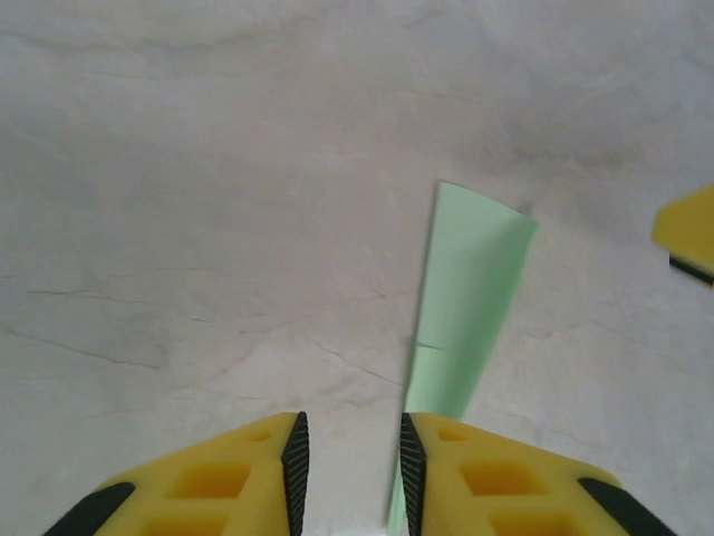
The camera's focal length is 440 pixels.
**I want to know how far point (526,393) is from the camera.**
~0.267 metres

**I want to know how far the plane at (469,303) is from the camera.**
~0.260 metres

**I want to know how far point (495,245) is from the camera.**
~0.277 metres

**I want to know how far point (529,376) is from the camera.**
~0.271 metres

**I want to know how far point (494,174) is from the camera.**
~0.287 metres

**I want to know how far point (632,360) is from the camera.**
~0.317 metres

